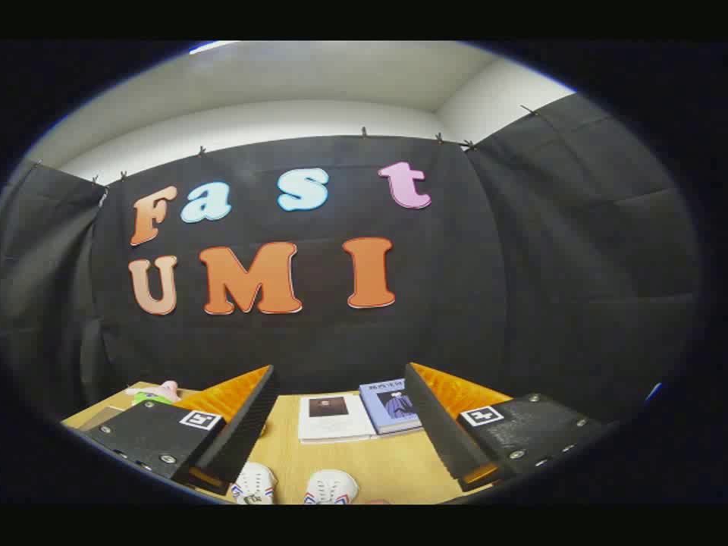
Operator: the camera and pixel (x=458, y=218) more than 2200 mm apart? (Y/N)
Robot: N
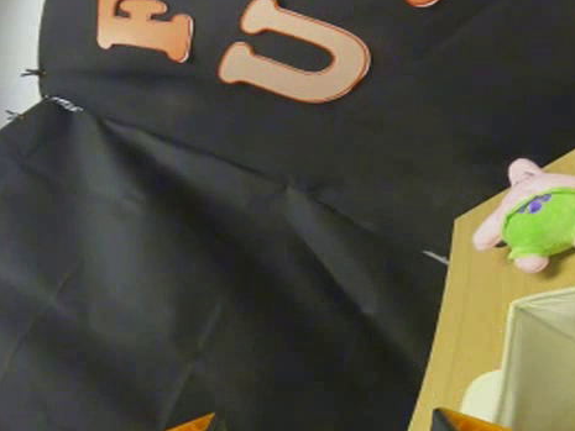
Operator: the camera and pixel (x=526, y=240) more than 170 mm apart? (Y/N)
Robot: Y
